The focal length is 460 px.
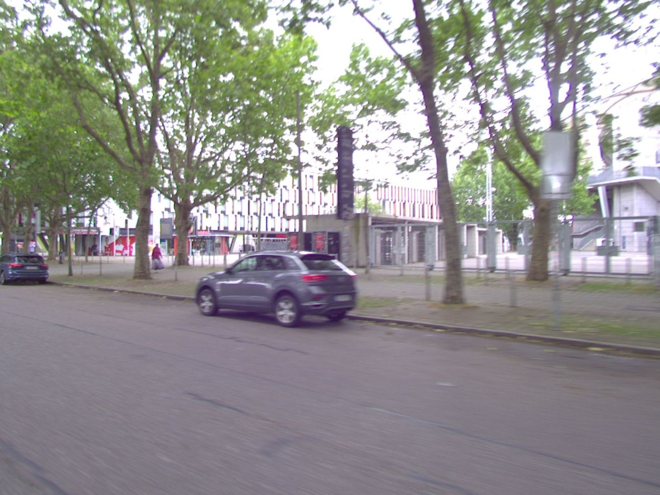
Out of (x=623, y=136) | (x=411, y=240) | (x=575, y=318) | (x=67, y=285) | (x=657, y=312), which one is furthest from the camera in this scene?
(x=623, y=136)

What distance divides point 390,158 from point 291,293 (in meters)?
15.7

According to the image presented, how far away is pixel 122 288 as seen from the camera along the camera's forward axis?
17673mm

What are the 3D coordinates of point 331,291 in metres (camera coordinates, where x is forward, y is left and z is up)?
(9.08, -0.02, -0.84)

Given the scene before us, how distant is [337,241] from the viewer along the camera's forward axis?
28700 millimetres

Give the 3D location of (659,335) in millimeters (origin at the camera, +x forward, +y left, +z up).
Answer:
(7923, -5412, -1407)

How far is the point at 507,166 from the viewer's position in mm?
15891

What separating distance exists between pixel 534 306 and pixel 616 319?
184cm

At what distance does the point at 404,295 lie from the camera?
1397 cm

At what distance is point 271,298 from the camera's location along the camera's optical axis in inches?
367

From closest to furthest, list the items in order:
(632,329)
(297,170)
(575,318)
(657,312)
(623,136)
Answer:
1. (632,329)
2. (575,318)
3. (657,312)
4. (297,170)
5. (623,136)

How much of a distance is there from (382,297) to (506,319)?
4418 mm

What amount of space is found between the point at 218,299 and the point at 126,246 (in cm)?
7033

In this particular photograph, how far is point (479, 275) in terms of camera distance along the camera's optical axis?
2002 centimetres

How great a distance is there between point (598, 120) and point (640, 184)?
58995 millimetres

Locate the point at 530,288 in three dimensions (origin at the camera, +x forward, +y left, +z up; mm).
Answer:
(15125, -6422, -1279)

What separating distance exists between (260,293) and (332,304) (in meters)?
1.57

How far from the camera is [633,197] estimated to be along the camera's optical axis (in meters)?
67.3

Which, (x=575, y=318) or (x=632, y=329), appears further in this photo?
(x=575, y=318)

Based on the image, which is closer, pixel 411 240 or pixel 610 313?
pixel 610 313

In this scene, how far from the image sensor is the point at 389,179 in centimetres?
2286

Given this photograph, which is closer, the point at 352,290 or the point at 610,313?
the point at 352,290

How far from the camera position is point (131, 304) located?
1310 centimetres
